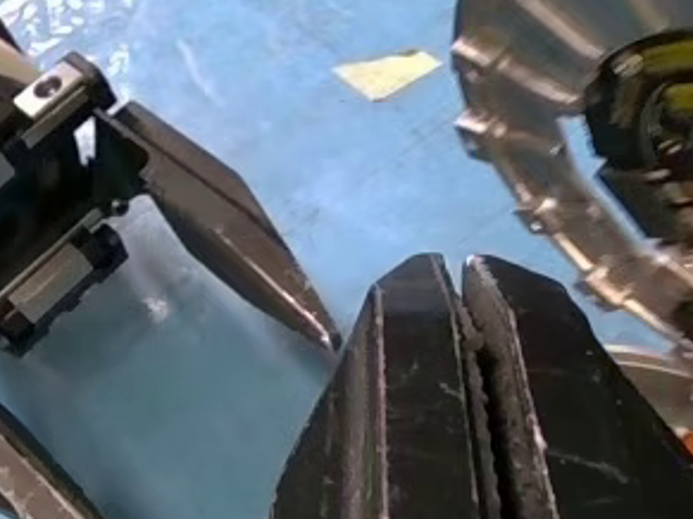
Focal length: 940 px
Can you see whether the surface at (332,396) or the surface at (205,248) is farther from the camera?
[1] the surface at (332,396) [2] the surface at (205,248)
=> [2]
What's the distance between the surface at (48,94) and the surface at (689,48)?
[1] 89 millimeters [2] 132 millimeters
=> [2]
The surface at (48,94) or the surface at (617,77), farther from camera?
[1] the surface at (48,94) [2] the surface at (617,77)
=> [1]
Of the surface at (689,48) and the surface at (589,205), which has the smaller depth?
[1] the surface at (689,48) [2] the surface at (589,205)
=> [1]
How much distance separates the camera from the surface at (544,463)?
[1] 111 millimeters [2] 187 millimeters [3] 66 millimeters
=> [3]
